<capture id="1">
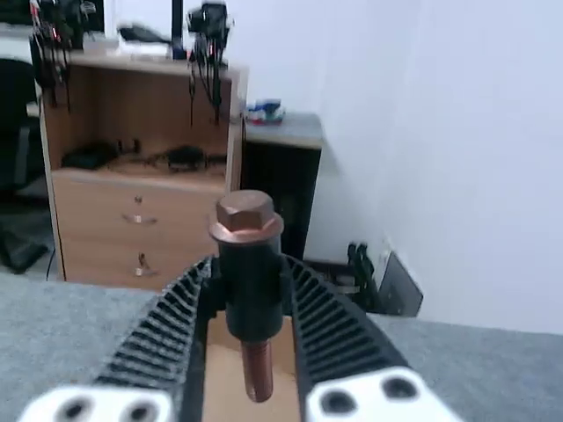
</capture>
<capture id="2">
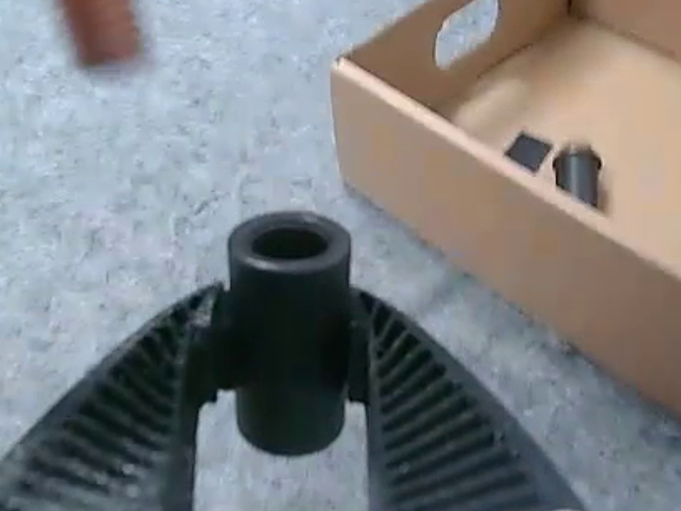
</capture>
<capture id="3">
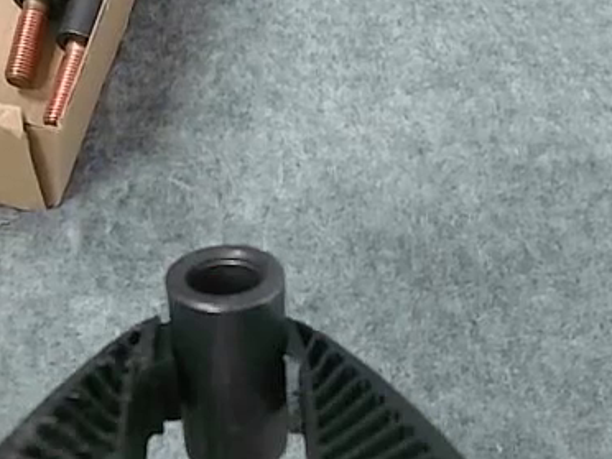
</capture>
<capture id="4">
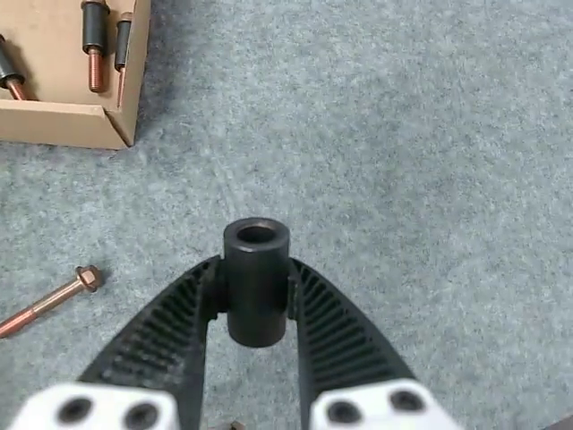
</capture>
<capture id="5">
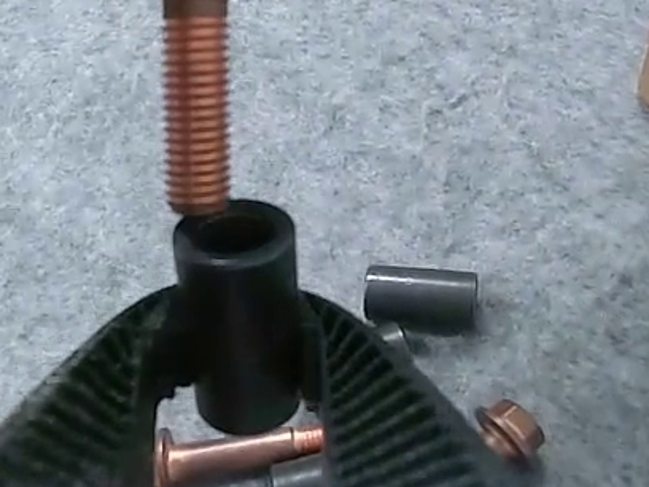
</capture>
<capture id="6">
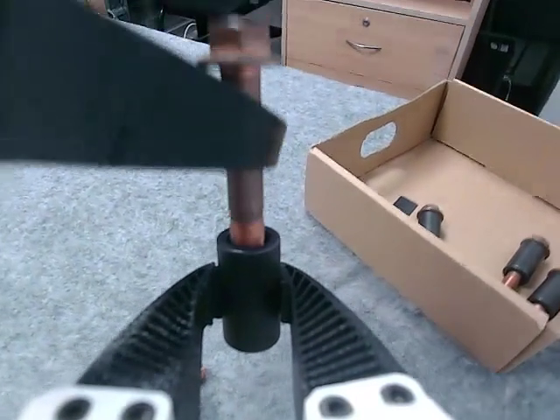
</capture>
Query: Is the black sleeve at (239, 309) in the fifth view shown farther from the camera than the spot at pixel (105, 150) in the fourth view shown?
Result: no
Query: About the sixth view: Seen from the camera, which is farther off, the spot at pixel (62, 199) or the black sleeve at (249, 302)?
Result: spot at pixel (62, 199)
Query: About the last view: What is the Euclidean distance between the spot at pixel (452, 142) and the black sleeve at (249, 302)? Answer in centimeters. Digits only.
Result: 33.0
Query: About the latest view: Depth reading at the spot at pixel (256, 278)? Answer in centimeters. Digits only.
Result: 11.7
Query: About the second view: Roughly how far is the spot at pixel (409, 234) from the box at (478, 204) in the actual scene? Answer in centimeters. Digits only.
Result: 4.3
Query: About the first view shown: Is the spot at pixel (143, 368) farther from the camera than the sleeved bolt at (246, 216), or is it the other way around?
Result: sleeved bolt at (246, 216)
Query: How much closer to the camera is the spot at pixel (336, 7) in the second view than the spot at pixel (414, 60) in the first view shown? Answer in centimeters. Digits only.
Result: 92.6
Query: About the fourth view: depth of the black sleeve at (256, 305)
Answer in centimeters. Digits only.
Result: 12.4
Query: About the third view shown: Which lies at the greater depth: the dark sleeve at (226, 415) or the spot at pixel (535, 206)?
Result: spot at pixel (535, 206)
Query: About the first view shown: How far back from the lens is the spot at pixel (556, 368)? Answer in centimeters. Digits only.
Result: 42.7
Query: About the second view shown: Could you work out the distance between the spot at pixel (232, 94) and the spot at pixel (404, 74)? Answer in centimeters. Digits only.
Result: 10.7
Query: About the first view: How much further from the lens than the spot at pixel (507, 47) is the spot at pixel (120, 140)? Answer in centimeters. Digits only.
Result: 51.5
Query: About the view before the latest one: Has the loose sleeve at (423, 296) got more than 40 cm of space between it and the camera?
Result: no
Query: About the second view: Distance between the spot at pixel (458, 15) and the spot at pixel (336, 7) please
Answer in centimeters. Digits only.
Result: 7.2
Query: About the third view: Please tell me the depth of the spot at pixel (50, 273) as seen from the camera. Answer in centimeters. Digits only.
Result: 24.6
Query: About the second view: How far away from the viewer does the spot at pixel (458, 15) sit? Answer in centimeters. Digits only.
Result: 40.5
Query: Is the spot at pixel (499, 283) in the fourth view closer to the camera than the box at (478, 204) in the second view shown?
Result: no
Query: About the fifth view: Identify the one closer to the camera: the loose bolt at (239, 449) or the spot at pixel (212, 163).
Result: spot at pixel (212, 163)
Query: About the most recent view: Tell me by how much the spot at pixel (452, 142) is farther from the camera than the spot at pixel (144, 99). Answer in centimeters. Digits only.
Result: 30.3
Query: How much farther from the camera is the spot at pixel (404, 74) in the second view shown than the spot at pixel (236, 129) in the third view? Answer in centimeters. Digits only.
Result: 5.3
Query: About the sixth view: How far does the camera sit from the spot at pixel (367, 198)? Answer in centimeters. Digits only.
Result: 28.2
